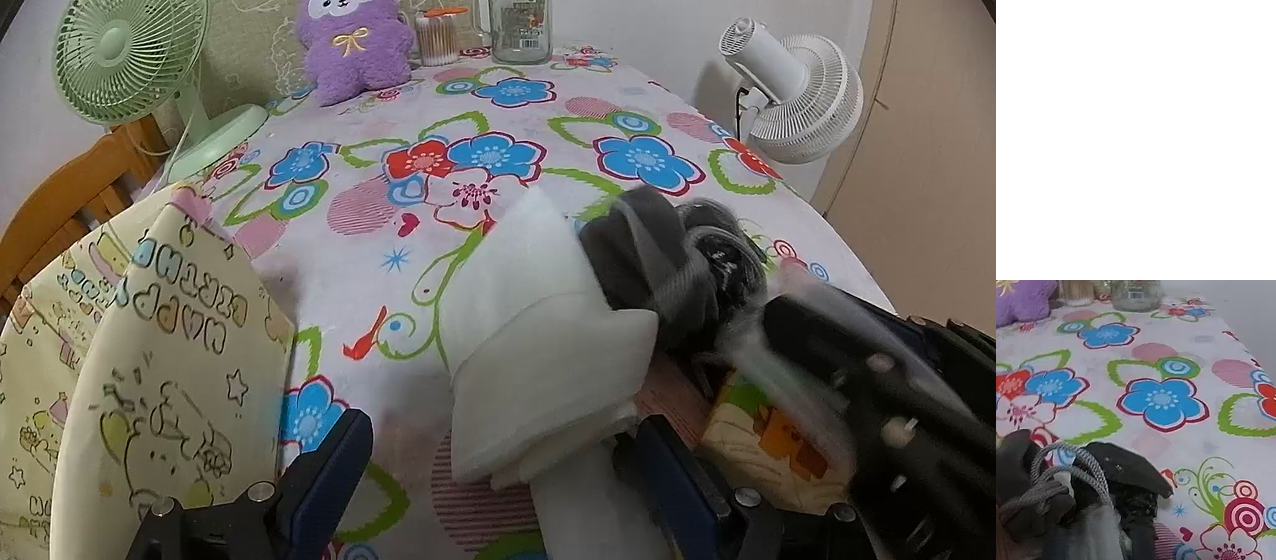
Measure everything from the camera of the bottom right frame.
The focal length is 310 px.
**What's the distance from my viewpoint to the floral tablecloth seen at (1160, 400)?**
28.1 cm

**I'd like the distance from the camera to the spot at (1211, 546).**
16.6 cm

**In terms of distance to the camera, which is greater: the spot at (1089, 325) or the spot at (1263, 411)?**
The spot at (1089, 325)

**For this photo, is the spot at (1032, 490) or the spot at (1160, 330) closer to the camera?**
The spot at (1032, 490)

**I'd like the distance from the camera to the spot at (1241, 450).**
22.9 cm

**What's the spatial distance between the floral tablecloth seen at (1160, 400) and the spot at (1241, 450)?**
8.8 cm

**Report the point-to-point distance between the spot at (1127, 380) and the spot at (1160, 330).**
14.2 cm

